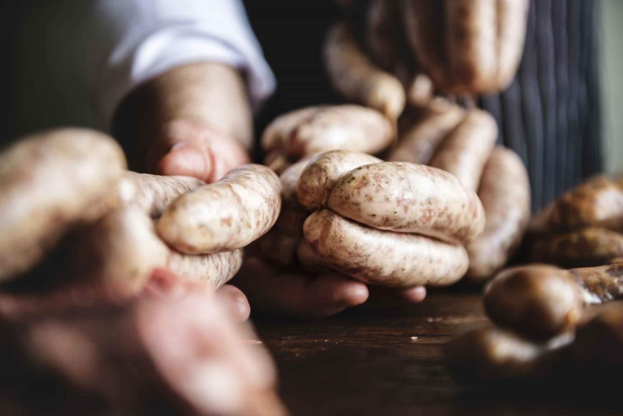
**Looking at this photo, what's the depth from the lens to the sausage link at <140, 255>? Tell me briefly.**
Around 42.7 centimetres.

